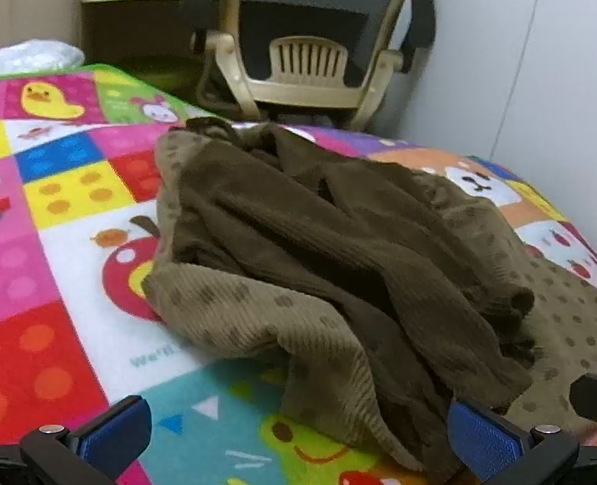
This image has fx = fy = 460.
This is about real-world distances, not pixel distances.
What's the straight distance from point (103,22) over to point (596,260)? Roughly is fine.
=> 1.54 meters
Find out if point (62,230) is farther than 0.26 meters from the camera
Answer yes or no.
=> yes
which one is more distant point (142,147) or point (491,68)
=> point (491,68)
